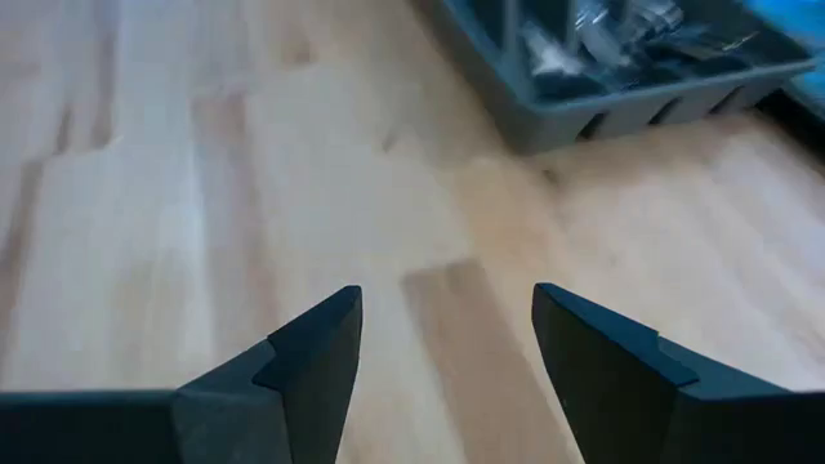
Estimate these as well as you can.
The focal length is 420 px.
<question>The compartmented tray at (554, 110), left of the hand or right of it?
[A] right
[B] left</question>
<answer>A</answer>
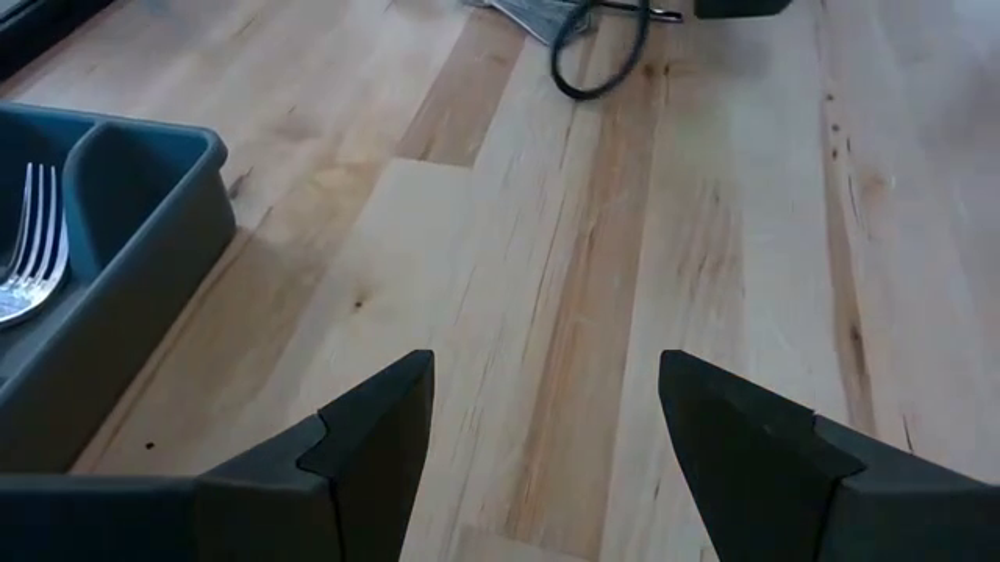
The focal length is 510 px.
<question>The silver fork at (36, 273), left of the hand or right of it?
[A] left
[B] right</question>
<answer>A</answer>
